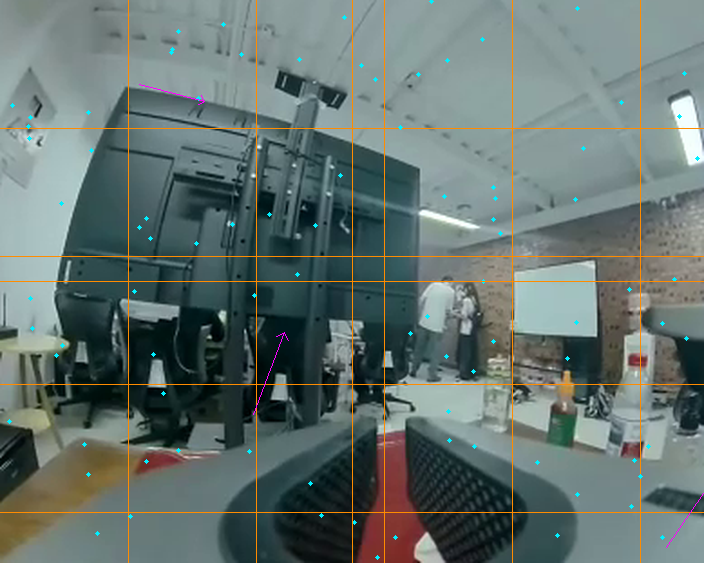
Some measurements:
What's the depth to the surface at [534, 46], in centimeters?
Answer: ~139 cm
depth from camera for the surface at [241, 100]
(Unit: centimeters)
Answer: ~245 cm
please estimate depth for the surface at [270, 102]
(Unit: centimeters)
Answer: ~248 cm
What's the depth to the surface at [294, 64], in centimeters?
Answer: ~200 cm
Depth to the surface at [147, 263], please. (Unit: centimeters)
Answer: ~72 cm
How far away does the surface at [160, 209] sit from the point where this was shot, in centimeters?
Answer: ~76 cm
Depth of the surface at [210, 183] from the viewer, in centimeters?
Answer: ~77 cm
